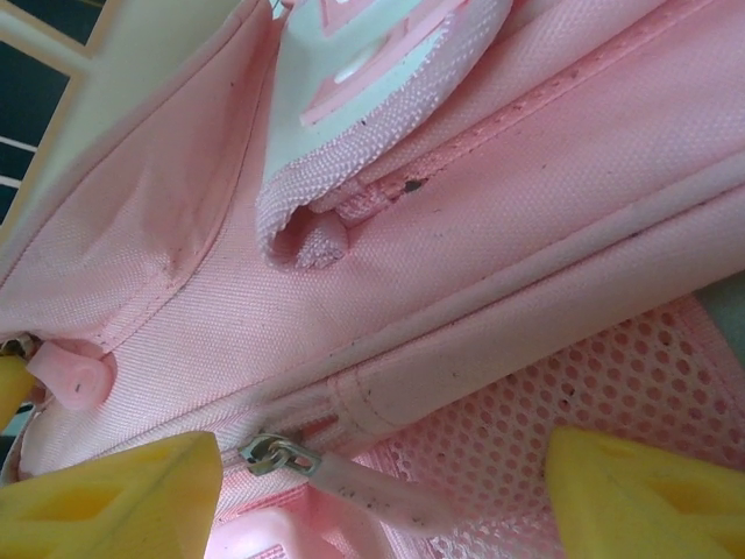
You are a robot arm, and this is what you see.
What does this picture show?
It shows a close-up of a pink fabric bag with zippers and a mesh pocket, with yellow gripper fingers at the edges.

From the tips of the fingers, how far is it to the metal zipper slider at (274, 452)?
2.3 centimetres.

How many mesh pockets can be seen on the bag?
One

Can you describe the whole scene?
A pink woven bag fills most of the view, with piped seams, zippers with pink pulls and a panel of mesh at the lower right. A pale patch with pink raised shapes and a woven border sits near the top, and there are small dark specks on the fabric. Yellow gripper parts reach in from the lower edges, and dark panels with light frames show in the upper left corner.

